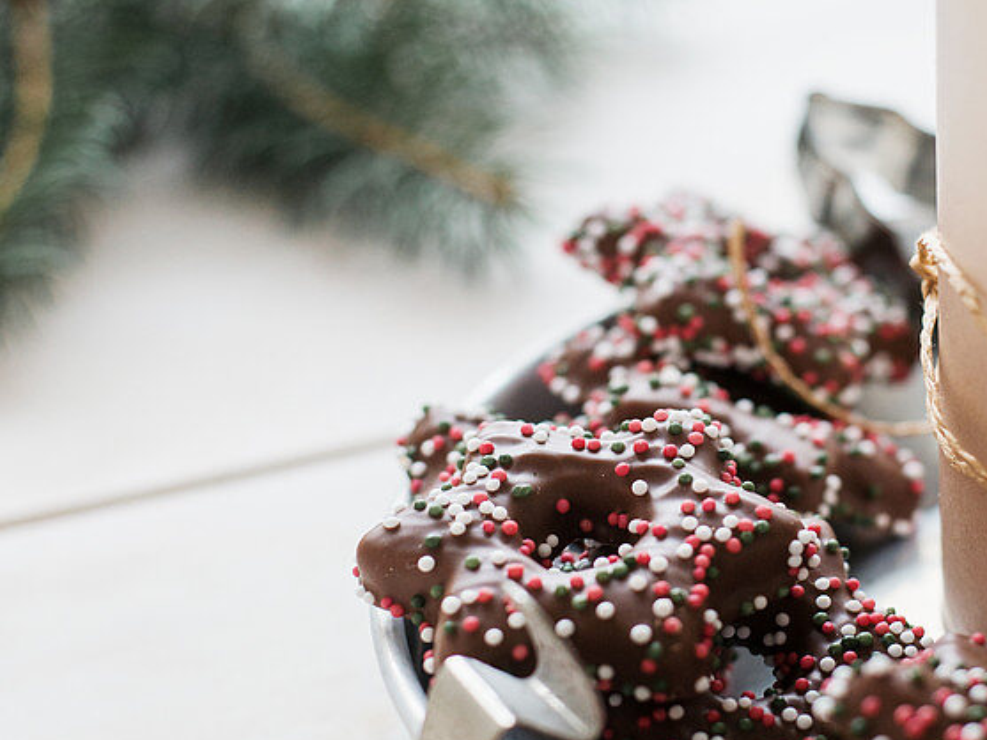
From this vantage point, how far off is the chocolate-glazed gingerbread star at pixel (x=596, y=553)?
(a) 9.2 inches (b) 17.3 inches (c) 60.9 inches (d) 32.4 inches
b
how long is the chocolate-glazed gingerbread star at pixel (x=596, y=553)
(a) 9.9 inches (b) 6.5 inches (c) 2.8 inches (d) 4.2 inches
c
